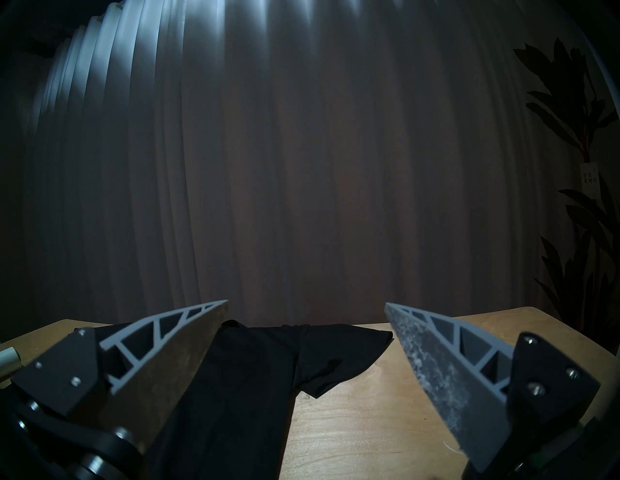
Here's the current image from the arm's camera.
- the spot at pixel (89,304) distance from lens (m): 1.20
- closer one (the spot at pixel (442,161), the spot at pixel (193,247)): spot at pixel (442,161)
- farther of the spot at pixel (464,188) and the spot at pixel (204,66): spot at pixel (204,66)
- distance camera to the spot at pixel (292,131) (m): 1.03
- the spot at pixel (178,255) depth from viewpoint (m): 1.10
